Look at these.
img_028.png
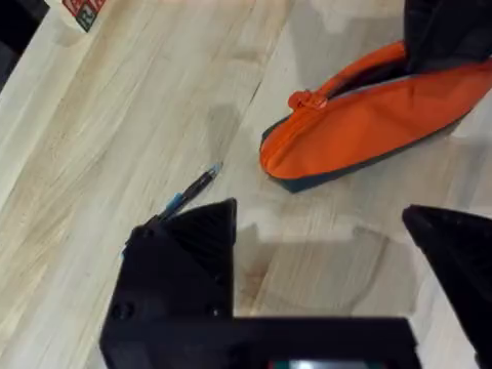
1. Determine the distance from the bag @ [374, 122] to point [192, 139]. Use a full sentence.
Taking depth into account, the bag @ [374, 122] and point [192, 139] are 199 millimetres apart.
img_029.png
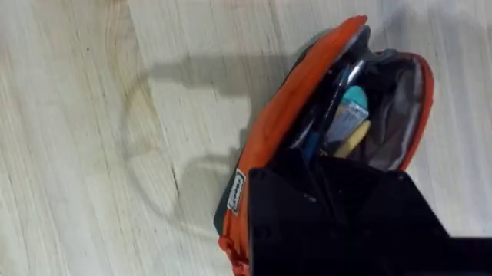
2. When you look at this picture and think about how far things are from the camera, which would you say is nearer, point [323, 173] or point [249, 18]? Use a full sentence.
Between point [323, 173] and point [249, 18], the one more in the foreground is point [323, 173].
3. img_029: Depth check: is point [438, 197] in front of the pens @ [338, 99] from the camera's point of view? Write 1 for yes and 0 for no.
0
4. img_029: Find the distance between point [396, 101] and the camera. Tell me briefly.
Point [396, 101] has a depth from the camera of 206 millimetres.
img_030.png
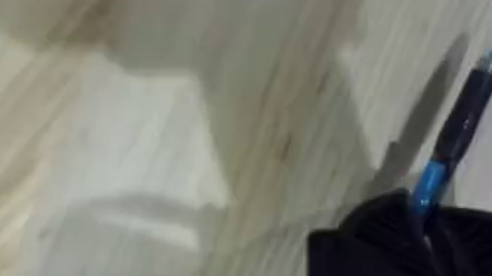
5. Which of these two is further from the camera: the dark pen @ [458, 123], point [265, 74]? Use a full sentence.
Depth comparison of the dark pen @ [458, 123] and point [265, 74]: the farther is point [265, 74].
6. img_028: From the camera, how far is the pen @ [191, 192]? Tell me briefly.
The pen @ [191, 192] is at a depth of 407 millimetres.
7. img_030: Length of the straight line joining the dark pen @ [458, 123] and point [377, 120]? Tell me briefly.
From the dark pen @ [458, 123] to point [377, 120] it is 46 millimetres.
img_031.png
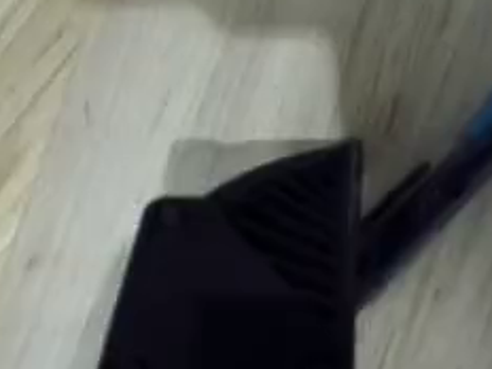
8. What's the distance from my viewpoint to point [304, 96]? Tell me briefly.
Point [304, 96] has a depth from the camera of 203 millimetres.
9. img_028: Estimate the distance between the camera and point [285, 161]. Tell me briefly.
Point [285, 161] sits 354 millimetres from the camera.
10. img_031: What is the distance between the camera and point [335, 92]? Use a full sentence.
Relative to the camera, point [335, 92] sits at a depth of 202 millimetres.
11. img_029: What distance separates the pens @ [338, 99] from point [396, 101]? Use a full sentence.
The real-world distance between the pens @ [338, 99] and point [396, 101] is approximately 51 millimetres.
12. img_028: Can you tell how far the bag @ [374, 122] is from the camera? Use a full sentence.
The picture puts the bag @ [374, 122] at a depth of 334 millimetres.
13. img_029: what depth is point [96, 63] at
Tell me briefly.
Measured from the camera, point [96, 63] is 279 millimetres away.
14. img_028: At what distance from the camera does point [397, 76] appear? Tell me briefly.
The distance from the camera to point [397, 76] is 321 millimetres.
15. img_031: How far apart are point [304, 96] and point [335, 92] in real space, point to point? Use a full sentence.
Taking depth into account, point [304, 96] and point [335, 92] are 8 millimetres apart.
